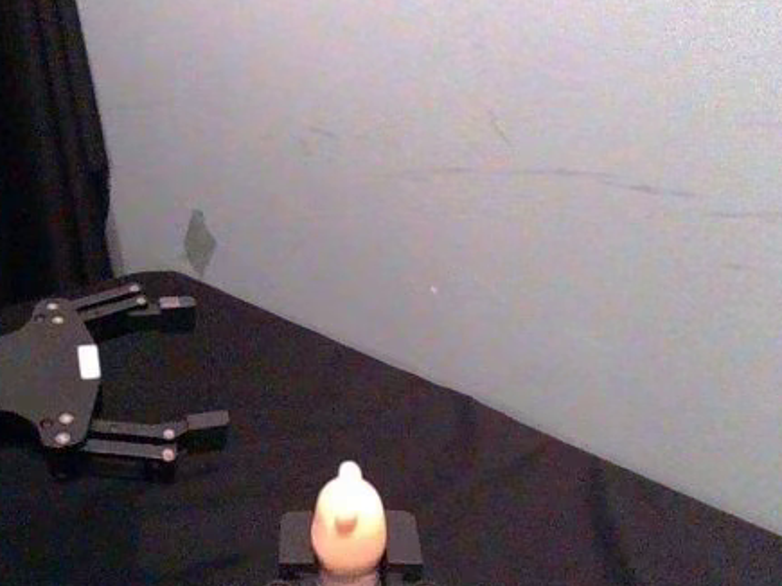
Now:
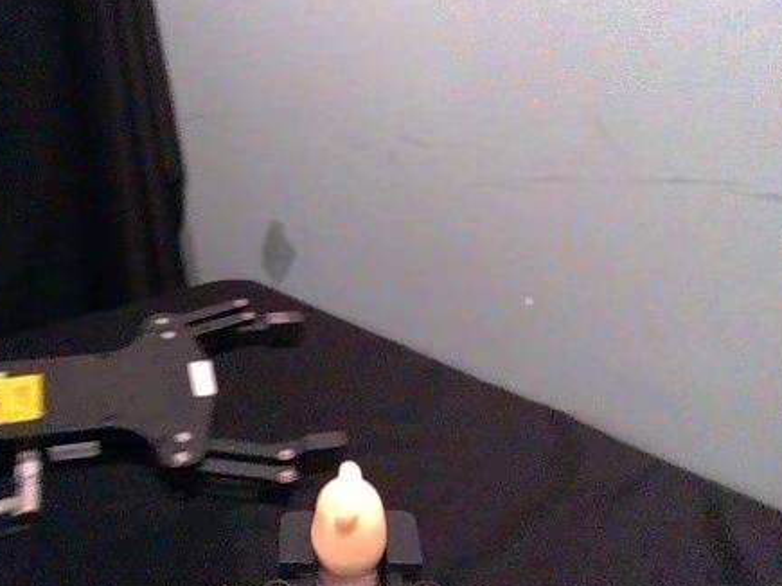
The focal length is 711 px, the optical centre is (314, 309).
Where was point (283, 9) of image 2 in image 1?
[199, 1]
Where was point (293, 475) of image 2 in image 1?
[177, 453]
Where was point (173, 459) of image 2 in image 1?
[55, 440]
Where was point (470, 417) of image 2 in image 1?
[375, 401]
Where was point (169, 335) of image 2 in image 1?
[58, 320]
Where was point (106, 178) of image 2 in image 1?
[26, 168]
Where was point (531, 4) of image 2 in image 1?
[428, 2]
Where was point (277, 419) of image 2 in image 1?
[189, 405]
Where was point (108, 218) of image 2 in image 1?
[29, 209]
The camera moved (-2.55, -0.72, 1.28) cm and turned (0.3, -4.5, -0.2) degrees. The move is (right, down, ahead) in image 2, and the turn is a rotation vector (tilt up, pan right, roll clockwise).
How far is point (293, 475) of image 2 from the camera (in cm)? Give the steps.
Same point in image 1: (177, 453)
Lens distortion: small
Without the rotation = (177, 453) rotated by (-0.3, 4.5, 0.2) degrees = (234, 455)
Parallax in x = 234 - 293 = -59 px
Pixels from centre = 234 - 314 = -80 px
Depth = (focal length · move right - pixels from centre · move ahead) / parallax = (711 · (-2.55) - (-80) · 1.28) / (-59) = (-1813.05 - (-102.4)) / (-59) = -1710.65 / (-59) = 29.0 cm
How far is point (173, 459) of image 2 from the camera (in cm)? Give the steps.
Same point in image 1: (55, 440)
Lens distortion: small
Without the rotation = (55, 440) rotated by (-0.3, 4.5, 0.2) degrees = (116, 440)
Parallax in x = 116 - 173 = -57 px
Pixels from centre = 116 - 314 = -198 px
Depth = (focal length · move right - pixels from centre · move ahead) / parallax = (711 · (-2.55) - (-198) · 1.28) / (-57) = (-1813.05 - (-253.44)) / (-57) = -1559.61 / (-57) = 27.4 cm
